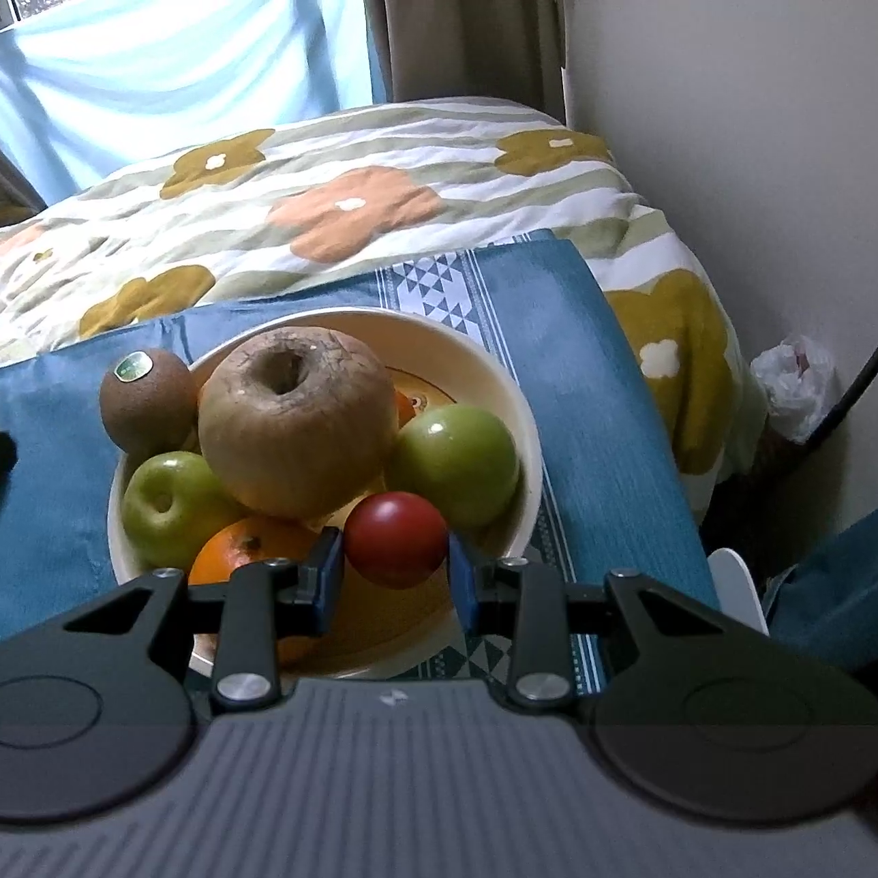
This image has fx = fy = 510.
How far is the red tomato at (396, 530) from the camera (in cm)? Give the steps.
Real span ≈ 2.7 cm
Edges: (396, 491), (396, 589)
Apparent span = 589 - 491 = 98 px
Depth = focal length · real span / apparent span = 510 · 2.7 / 98 = 14.1 cm
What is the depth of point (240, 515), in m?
0.198
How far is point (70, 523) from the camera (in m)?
0.252
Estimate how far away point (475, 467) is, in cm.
18.5
